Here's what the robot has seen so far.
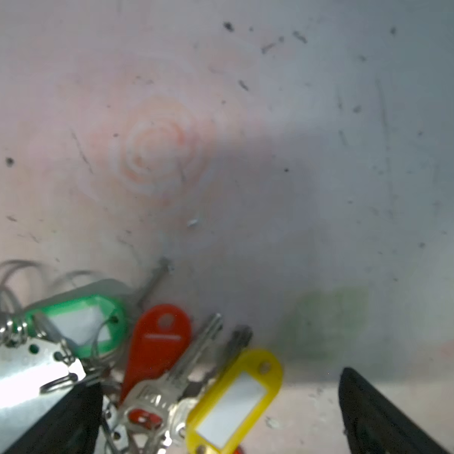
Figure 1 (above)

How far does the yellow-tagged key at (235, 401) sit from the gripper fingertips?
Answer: 1.6 cm
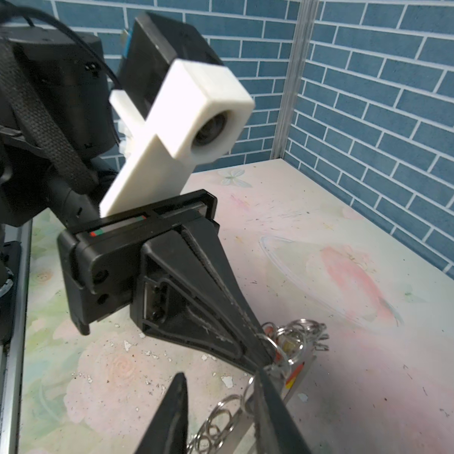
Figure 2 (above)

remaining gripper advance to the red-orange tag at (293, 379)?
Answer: 1.9 cm
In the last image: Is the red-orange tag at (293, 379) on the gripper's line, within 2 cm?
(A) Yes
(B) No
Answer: B
